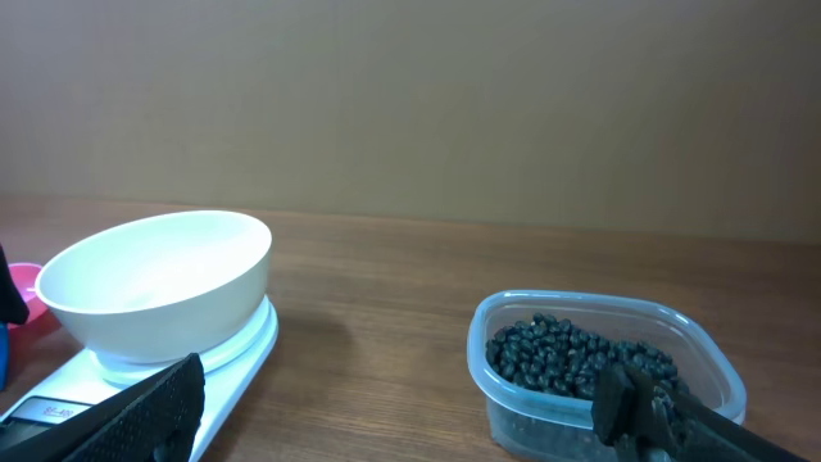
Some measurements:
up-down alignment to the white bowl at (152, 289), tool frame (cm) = down 14.0
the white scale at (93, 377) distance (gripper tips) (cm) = 33.7
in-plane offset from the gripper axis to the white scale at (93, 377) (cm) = left 24.2 and down 16.4
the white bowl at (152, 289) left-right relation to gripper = left
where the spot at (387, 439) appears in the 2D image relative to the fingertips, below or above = below
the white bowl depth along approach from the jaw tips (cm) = 25.5
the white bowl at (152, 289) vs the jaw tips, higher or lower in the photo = higher
